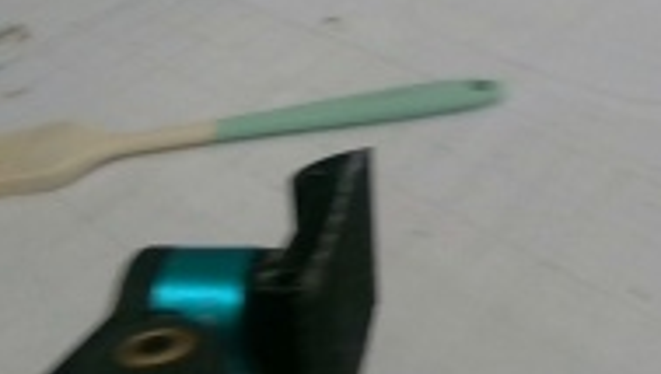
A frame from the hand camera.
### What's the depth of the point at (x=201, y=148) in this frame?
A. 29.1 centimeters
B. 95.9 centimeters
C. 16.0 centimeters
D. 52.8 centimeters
A

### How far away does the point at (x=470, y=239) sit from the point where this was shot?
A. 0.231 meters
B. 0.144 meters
A

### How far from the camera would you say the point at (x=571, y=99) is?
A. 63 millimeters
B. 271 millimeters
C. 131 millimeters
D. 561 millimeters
B

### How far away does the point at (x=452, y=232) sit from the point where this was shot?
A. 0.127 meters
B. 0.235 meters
B

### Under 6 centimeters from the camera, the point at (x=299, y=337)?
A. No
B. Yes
A

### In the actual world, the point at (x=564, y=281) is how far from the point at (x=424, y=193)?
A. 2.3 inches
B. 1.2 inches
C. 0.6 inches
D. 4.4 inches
A

